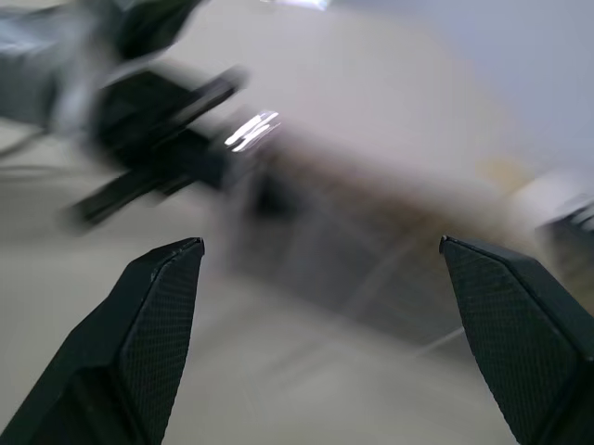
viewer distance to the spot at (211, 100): 20.0 cm
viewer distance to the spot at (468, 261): 8.8 cm
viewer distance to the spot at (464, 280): 9.0 cm
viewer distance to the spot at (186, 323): 8.5 cm
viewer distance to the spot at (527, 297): 6.7 cm
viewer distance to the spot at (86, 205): 18.4 cm
